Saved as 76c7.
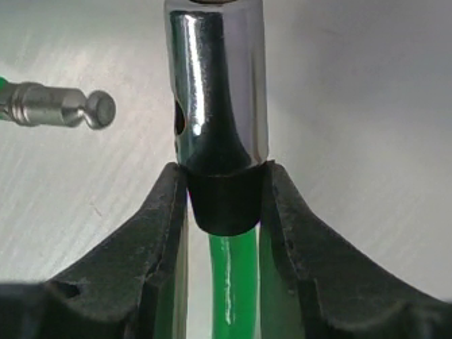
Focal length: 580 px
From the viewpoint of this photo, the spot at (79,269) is 8.5cm away.
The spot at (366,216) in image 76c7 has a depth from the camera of 17.9cm.
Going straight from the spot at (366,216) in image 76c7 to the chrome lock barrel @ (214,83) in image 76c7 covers 7.9cm.
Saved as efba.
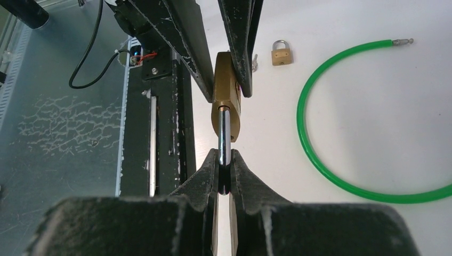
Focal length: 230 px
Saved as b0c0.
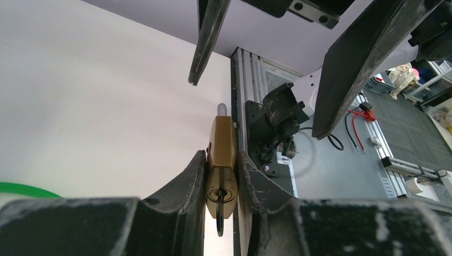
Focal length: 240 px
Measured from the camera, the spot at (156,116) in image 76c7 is 18.5cm away.
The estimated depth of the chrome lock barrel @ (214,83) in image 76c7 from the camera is 12.3cm.
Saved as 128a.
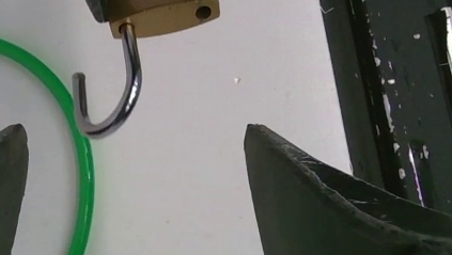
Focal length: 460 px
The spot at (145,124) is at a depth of 35.1cm.
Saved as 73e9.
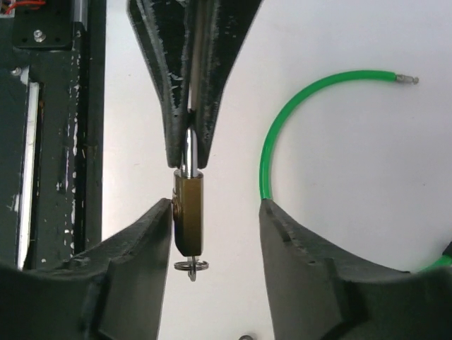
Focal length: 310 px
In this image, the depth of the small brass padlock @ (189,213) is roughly 11.9cm.
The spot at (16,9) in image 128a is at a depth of 35.8cm.
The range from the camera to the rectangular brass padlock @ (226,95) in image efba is 12.7cm.
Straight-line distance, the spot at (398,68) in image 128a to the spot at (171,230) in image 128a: 20.2cm.
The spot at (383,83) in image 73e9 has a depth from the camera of 42.2cm.
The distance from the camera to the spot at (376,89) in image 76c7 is 16.1cm.
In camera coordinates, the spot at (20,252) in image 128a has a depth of 34.2cm.
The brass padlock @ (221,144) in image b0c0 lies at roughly 12.3cm from the camera.
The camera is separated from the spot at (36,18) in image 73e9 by 38.4cm.
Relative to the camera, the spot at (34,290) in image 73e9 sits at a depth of 4.1cm.
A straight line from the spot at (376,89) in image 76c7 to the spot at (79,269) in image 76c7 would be 10.5cm long.
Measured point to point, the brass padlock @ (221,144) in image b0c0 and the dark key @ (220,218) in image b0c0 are 3.9cm apart.
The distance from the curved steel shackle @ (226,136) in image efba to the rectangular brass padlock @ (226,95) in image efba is 2.3cm.
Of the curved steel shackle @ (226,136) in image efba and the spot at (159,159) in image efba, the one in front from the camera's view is the curved steel shackle @ (226,136) in image efba.
